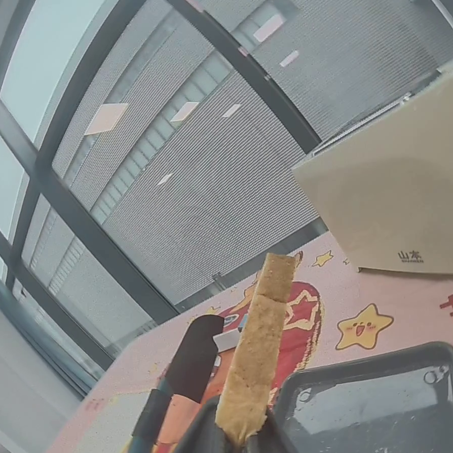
In terms of distance to the camera, between the toaster at x=435, y=181 and the bread at x=254, y=347 the larger belongs to the toaster.
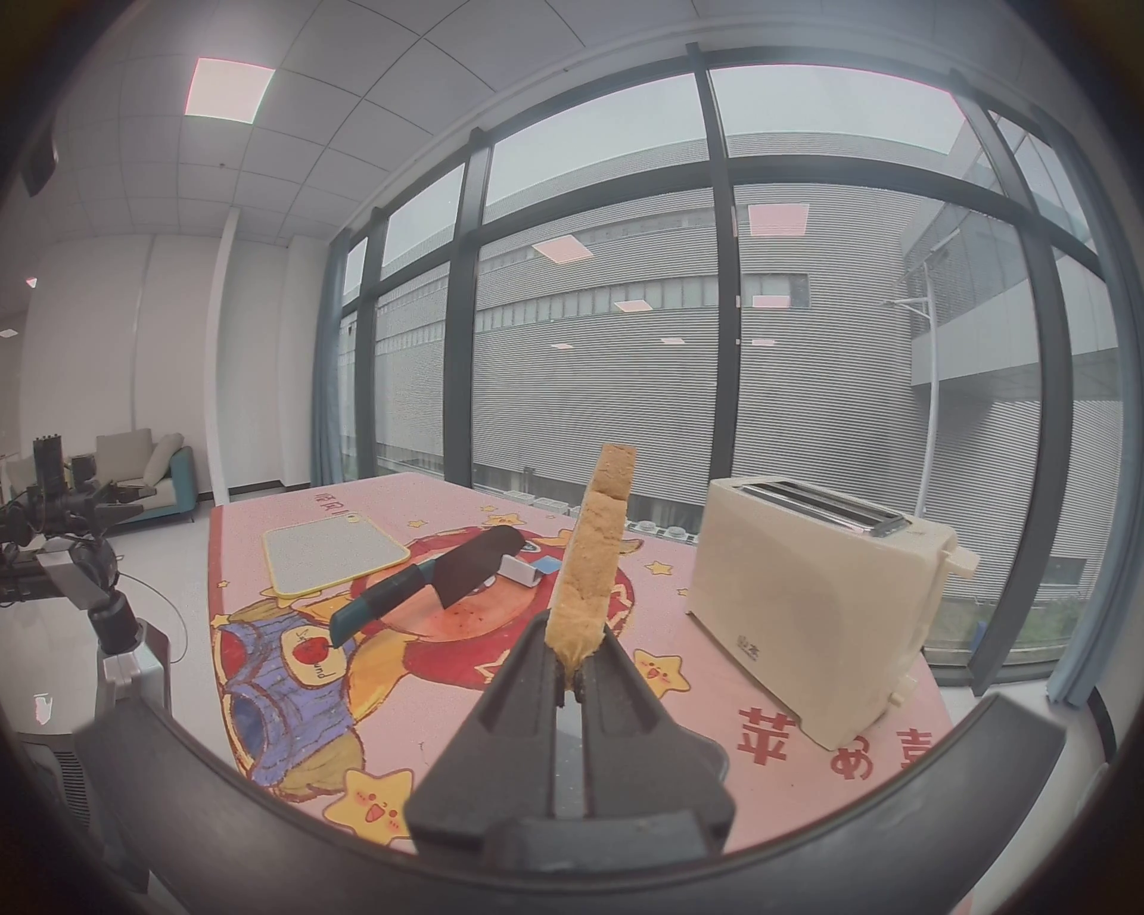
In terms of distance to the camera, between the toaster at x=817, y=596 and the bread at x=593, y=562 the larger belongs to the toaster.
